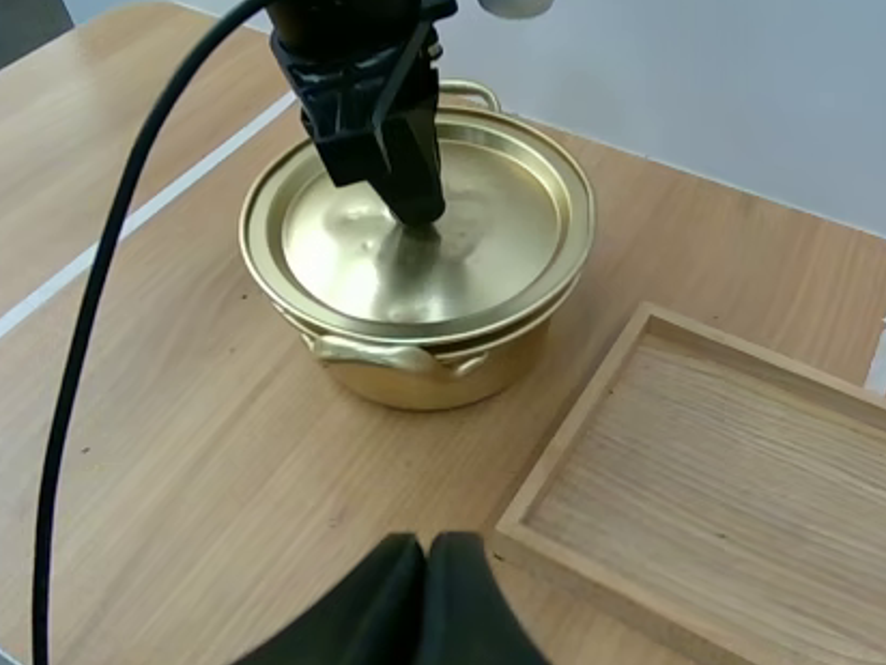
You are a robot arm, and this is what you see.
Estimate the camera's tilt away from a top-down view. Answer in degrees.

41

